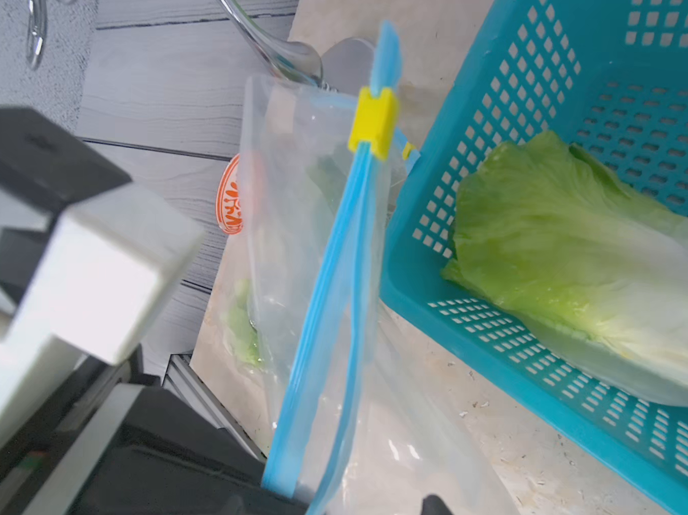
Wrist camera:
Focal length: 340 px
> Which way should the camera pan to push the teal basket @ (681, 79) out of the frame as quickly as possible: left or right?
Left.
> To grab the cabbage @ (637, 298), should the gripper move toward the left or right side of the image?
Right.
